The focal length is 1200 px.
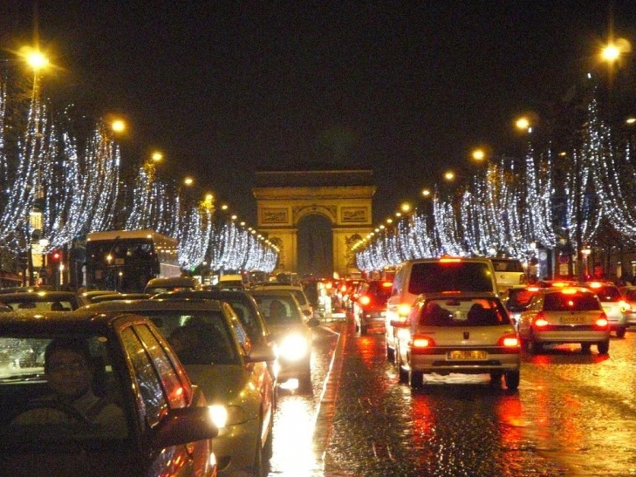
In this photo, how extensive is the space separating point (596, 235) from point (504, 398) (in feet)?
126

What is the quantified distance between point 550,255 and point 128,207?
3086cm

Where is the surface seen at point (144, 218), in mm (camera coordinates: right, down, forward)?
(-8339, -964, 57778)

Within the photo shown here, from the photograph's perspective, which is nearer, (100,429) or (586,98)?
(100,429)

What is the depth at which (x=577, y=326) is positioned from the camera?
25.2m

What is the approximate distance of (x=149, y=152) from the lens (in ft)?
190

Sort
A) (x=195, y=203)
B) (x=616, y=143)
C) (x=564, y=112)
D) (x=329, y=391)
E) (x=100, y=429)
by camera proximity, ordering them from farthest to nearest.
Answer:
(x=195, y=203) > (x=564, y=112) > (x=616, y=143) > (x=329, y=391) > (x=100, y=429)

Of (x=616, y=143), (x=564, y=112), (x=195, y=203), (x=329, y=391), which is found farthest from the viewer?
(x=195, y=203)

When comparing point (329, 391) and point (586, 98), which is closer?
point (329, 391)

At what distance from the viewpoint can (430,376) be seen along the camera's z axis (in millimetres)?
20126

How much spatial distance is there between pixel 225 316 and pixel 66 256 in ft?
143

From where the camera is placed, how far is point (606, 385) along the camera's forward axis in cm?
1800

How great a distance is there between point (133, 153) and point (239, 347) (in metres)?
45.0

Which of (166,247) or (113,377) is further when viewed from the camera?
(166,247)

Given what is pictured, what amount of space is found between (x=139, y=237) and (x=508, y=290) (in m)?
14.0

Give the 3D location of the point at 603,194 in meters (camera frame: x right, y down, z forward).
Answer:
(10.46, -1.60, 44.10)

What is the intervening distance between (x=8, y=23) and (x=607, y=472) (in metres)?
46.2

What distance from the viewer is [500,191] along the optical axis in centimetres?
5938

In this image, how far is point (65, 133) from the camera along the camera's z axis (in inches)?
1534

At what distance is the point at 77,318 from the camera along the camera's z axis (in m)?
5.50

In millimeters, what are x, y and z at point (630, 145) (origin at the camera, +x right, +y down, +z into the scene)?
(10037, -3000, 38660)

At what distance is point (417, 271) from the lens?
21.4m

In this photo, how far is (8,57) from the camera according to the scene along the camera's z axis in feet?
116
